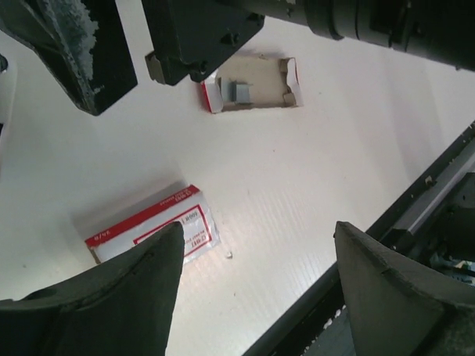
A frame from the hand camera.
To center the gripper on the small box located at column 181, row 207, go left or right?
Aligning the TCP with the small box located at column 181, row 207 requires a shift to the left.
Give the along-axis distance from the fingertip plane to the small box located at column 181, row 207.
Ignoring sideways offset, the small box located at column 181, row 207 is ahead of the fingertips along the approach axis by 35 mm.
